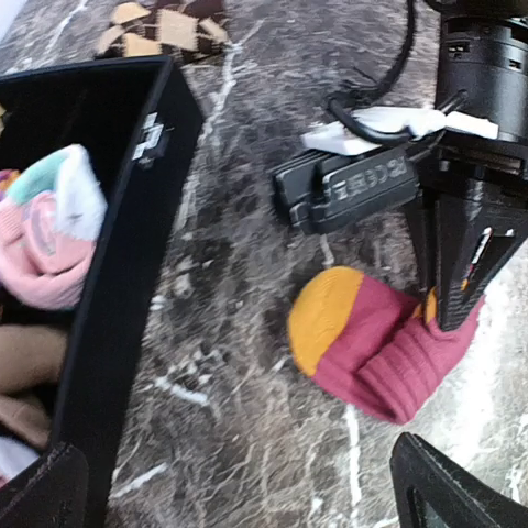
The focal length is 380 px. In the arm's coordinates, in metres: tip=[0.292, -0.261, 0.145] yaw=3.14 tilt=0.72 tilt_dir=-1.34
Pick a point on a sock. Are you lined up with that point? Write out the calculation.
Sock: at (364, 341)
Where the gripper would land if it went straight down: (284, 411)
Offset right in the image ≈ 0.051 m
Offset up in the image ≈ 0.040 m
Image right, in the arm's axes = (cos(yaw), sin(yaw)) = (cos(3.14), sin(3.14)) = (-1.000, 0.002)
Image up, in the arm's axes = (-sin(yaw), cos(yaw)) = (-0.002, -1.000)
Move = offset right · image right + offset up · image up = 0.051 · (-1.000, 0.002) + 0.040 · (-0.002, -1.000) = (-0.051, -0.040) m
Goal = tip + move = (0.292, -0.261) + (-0.051, -0.040) = (0.241, -0.301) m
Distance to move = √((-0.051)² + (-0.040)²) = 0.065 m
Lined up (within 0.02 m)? 0.065 ≥ 0.02, so no
